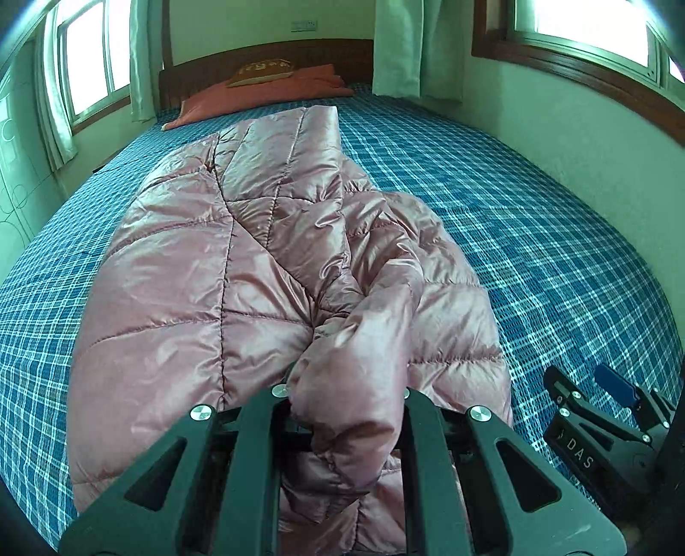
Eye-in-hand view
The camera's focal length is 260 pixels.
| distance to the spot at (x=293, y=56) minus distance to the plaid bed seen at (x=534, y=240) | 0.877m |
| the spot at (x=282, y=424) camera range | 0.071m |
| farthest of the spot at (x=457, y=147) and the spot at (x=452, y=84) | the spot at (x=452, y=84) |
